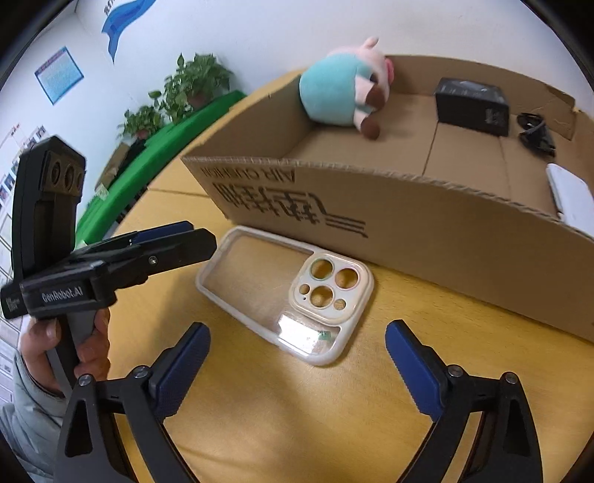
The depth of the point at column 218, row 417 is 129 mm.
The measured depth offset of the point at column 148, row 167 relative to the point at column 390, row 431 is 669 mm.
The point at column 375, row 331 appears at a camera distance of 129 mm.
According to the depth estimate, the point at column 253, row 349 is 152 mm from the camera.
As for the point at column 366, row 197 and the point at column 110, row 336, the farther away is the point at column 110, row 336.
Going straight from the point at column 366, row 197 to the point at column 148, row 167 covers 1004 mm.
